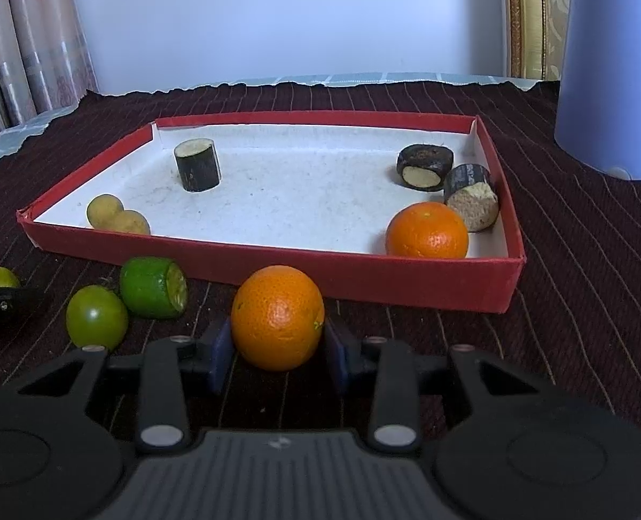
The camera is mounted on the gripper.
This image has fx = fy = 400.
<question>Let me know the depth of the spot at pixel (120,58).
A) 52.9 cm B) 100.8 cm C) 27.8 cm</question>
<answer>B) 100.8 cm</answer>
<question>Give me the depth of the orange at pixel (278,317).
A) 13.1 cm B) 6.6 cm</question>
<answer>A) 13.1 cm</answer>
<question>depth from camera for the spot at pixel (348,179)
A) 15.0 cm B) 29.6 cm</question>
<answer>B) 29.6 cm</answer>
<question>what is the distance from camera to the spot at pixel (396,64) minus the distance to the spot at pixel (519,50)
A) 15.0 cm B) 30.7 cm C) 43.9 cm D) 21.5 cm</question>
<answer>D) 21.5 cm</answer>
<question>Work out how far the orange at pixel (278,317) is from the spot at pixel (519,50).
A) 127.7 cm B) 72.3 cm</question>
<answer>B) 72.3 cm</answer>
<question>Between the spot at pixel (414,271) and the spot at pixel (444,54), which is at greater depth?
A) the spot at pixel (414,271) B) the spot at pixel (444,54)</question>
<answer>B) the spot at pixel (444,54)</answer>
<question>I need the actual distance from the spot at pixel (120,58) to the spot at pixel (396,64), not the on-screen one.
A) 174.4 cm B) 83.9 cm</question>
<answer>B) 83.9 cm</answer>
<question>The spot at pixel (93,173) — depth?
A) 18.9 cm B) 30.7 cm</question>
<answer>B) 30.7 cm</answer>
